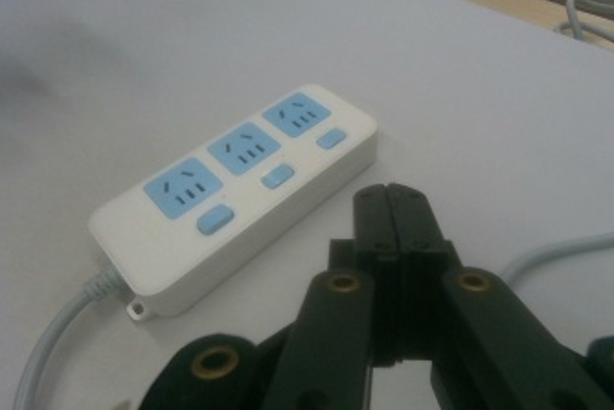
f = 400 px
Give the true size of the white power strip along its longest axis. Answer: About 16.4cm
